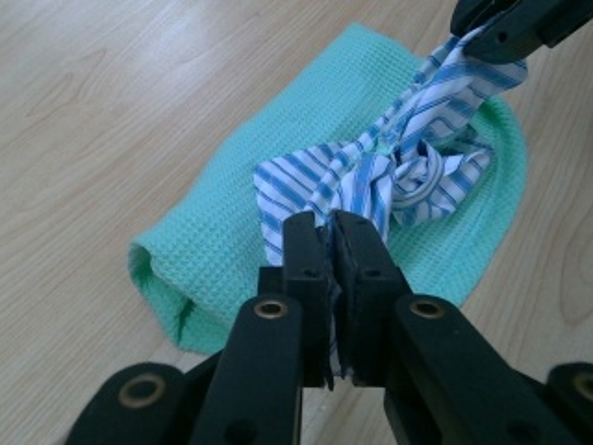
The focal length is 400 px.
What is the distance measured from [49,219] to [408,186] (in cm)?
16.6

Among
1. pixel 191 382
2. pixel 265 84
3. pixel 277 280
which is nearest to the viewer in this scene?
pixel 191 382

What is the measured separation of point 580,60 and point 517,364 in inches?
6.64

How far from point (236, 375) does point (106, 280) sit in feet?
0.459

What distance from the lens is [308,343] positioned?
0.259ft

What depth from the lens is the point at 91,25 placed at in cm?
25.1

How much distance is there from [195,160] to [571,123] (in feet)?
0.611

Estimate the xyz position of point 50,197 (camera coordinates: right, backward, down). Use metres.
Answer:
(-0.122, -0.195, -0.012)

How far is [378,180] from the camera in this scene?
0.448 feet

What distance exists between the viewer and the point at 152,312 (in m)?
0.167

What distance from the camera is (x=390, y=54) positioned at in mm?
200

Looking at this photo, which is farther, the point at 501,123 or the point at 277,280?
the point at 501,123

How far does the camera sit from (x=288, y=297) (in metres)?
0.076

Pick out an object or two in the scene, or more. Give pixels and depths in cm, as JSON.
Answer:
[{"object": "rolled green waffle-weave towel", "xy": [210, 223], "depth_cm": 15.4}]

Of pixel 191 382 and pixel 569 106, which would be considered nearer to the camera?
pixel 191 382

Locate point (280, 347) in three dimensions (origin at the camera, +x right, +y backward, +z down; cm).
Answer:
(-0.2, -6.2, 1.9)

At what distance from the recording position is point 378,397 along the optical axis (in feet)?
0.492

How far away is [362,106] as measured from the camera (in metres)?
0.193
